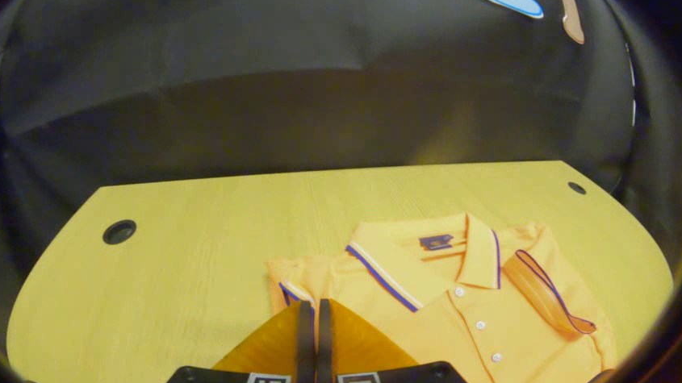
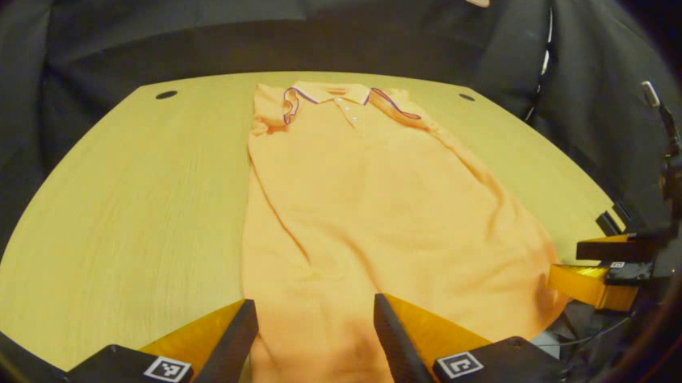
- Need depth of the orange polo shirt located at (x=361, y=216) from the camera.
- Approximately 27.0 cm.
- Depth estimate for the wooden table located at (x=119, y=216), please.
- 21.3 cm from the camera.
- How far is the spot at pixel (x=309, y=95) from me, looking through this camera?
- That's 51.4 cm.
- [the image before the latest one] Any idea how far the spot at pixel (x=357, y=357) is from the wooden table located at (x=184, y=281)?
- About 20.3 cm, straight-line.
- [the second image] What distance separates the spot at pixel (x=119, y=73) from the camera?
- Maybe 50.4 cm.
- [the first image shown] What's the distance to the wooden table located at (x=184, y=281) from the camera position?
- The camera is 20.5 cm from the wooden table located at (x=184, y=281).
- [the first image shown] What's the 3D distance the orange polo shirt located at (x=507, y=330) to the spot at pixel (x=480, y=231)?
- 13.7 cm
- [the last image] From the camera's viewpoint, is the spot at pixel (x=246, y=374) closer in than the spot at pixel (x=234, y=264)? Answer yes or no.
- yes
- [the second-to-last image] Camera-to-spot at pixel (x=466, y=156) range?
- Roughly 45.3 cm.
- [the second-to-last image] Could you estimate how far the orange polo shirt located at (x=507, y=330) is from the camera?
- Depth: 16.5 cm.
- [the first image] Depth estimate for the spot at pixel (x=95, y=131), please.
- It's roughly 30.1 cm from the lens.
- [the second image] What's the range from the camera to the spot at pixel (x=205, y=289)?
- The spot at pixel (x=205, y=289) sits about 17.9 cm away.
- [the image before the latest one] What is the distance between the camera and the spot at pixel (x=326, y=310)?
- It's 12.6 cm away.
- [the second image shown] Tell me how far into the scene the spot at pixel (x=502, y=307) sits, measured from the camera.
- 19.4 cm, roughly.
